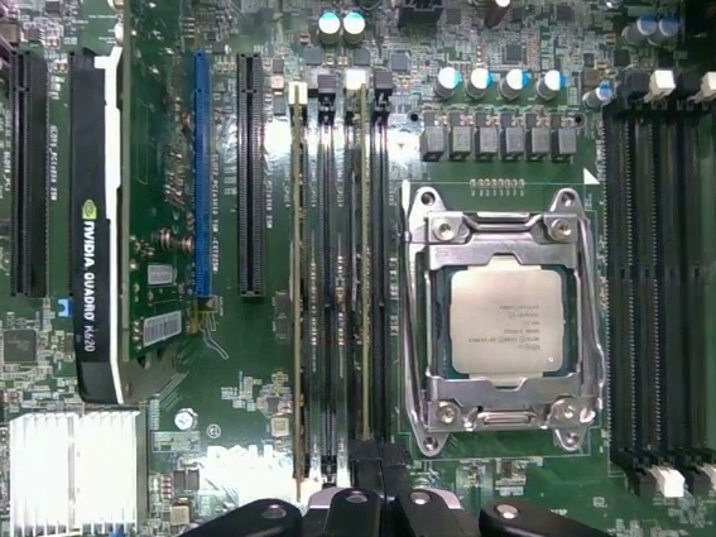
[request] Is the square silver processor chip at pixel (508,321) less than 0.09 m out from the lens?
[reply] no
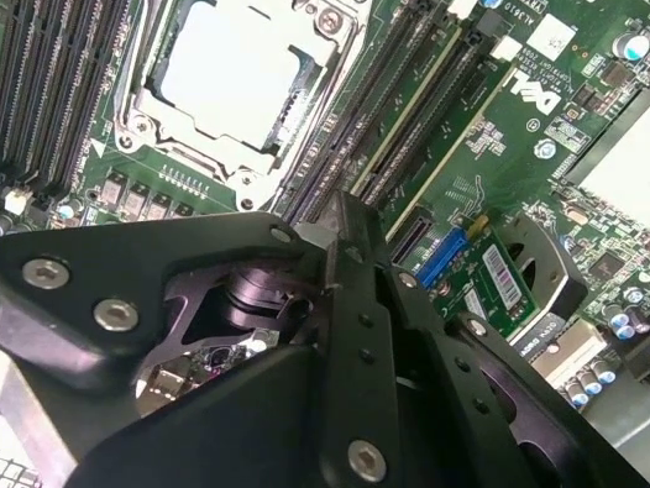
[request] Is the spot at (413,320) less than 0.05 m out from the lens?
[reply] no
